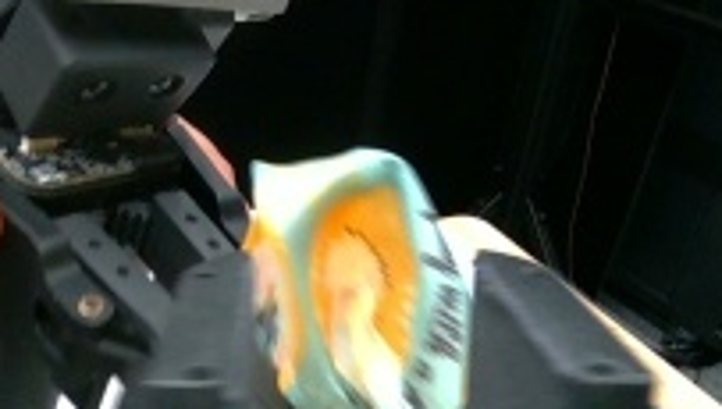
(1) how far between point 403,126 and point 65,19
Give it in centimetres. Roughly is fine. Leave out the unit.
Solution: 142
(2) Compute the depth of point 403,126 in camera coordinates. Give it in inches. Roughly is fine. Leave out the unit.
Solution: 61
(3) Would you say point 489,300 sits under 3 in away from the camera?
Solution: no
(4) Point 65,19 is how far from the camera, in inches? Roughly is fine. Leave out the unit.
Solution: 6
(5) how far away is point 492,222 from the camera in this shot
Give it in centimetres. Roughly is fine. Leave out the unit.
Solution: 170
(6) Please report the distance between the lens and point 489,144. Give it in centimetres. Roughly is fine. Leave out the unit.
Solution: 168
